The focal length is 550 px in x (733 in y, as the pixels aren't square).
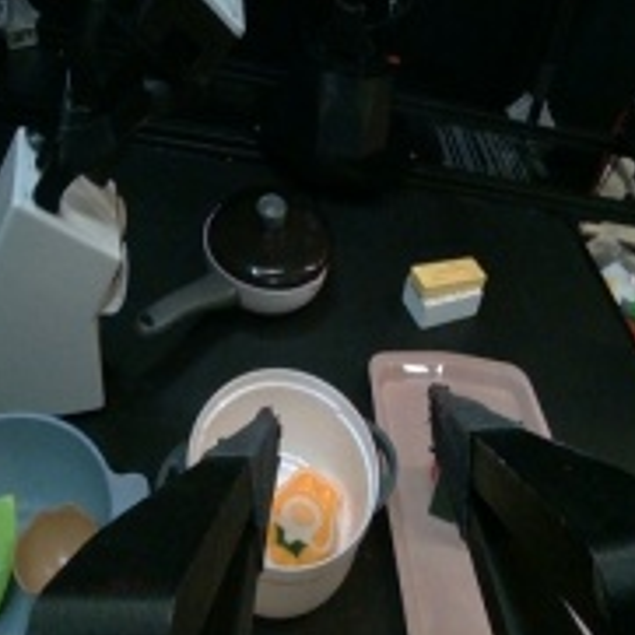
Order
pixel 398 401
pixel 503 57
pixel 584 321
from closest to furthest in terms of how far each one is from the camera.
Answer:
pixel 398 401 → pixel 584 321 → pixel 503 57

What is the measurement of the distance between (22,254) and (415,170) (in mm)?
495

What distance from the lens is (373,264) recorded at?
57.9cm

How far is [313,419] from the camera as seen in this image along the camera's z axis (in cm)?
37.6

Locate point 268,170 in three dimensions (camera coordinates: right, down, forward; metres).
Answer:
(-0.058, -0.130, 0.659)

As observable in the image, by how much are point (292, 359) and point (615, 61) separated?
2.535ft

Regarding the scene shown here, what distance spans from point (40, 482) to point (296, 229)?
26.4 centimetres

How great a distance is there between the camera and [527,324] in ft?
1.84

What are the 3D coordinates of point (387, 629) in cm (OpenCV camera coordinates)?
(4.4, 14.7, 33.8)

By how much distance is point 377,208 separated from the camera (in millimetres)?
647

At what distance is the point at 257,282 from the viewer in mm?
470

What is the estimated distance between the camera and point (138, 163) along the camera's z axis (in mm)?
619

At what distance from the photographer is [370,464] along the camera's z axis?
349mm

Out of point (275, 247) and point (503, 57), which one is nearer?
point (275, 247)

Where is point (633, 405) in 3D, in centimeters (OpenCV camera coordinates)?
(30.4, 6.3, 51.0)

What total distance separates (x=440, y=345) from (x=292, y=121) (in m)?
0.32

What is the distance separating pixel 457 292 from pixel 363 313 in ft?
0.32

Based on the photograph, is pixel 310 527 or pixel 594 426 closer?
pixel 310 527

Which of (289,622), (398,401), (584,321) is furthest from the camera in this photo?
(584,321)

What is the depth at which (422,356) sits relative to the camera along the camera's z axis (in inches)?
19.22

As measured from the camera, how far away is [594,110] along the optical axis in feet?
3.11

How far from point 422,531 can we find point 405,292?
212 millimetres

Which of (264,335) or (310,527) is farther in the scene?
(264,335)
